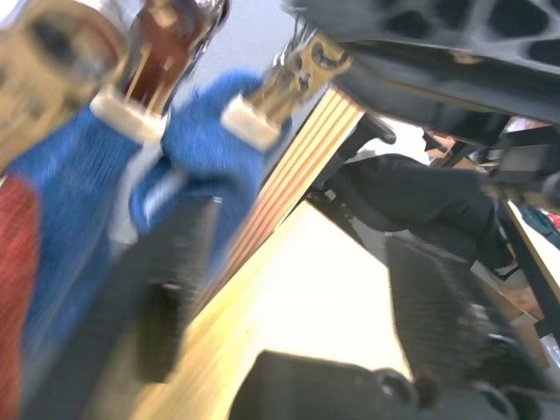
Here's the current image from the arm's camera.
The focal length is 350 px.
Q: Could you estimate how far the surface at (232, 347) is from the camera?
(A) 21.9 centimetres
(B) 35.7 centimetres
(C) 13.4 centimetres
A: B
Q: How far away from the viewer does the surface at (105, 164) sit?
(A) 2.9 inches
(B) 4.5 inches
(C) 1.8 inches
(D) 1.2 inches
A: B
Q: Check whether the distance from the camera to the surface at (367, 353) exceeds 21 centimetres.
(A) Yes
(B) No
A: A
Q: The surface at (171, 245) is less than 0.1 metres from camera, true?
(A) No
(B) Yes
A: B
